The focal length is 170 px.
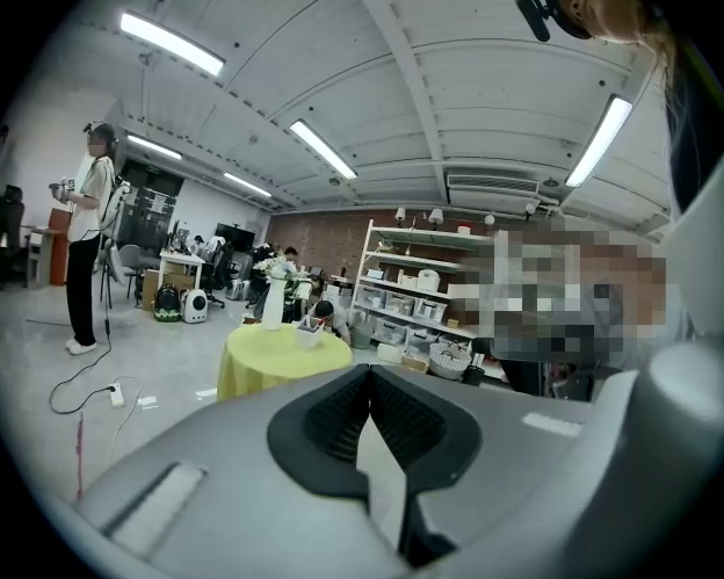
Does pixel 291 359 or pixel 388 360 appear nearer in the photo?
pixel 291 359

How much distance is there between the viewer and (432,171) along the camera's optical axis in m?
2.263

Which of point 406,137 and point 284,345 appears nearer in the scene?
point 284,345

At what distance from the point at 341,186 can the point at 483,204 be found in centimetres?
263.4

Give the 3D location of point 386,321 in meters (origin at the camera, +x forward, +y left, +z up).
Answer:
(2.410, -0.347, -0.456)

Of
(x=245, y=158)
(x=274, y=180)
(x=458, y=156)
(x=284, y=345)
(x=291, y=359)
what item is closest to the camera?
(x=291, y=359)

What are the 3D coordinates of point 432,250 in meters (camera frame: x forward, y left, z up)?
(2.798, -1.187, 0.668)

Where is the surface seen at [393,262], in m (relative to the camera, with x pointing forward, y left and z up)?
(3.044, -0.564, 0.473)

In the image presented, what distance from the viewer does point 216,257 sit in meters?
2.965

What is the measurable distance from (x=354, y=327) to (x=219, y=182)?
500.2cm

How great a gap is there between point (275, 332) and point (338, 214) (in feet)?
12.414

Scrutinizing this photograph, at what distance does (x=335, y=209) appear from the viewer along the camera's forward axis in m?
3.866

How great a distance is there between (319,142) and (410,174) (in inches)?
60.70

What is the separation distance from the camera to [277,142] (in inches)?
79.58

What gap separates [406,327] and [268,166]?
3.992 meters

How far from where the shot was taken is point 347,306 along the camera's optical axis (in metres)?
3.266

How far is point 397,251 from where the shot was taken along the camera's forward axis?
9.178 feet

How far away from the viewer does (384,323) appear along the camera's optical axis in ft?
7.908

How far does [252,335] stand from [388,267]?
2.737 metres

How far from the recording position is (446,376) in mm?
1656

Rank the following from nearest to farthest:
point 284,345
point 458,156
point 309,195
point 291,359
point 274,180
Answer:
point 291,359
point 284,345
point 458,156
point 274,180
point 309,195

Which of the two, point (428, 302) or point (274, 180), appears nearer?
point (428, 302)

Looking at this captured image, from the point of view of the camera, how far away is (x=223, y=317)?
2155 mm
